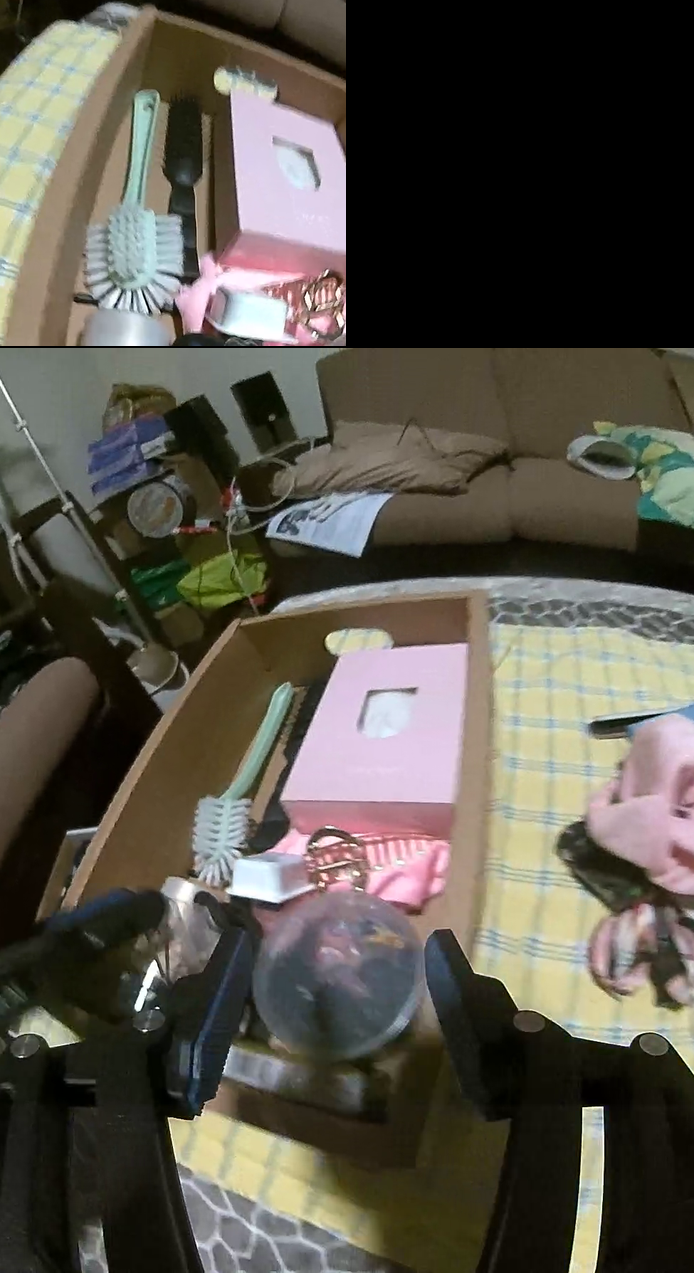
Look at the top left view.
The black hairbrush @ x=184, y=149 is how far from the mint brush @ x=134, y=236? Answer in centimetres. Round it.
About 12 centimetres.
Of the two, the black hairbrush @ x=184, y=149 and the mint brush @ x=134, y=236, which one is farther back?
My answer is the black hairbrush.
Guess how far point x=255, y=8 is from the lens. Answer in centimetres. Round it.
90 centimetres, roughly.
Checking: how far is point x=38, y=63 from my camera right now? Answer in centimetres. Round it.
About 37 centimetres from the camera.
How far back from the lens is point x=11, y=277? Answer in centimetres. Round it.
Roughly 21 centimetres from the viewpoint.
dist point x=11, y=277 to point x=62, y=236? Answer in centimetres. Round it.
Straight line: 9 centimetres.
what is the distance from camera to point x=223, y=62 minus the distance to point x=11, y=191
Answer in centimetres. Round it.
Roughly 8 centimetres farther from the camera.
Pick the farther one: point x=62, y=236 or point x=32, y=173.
Probably point x=32, y=173.
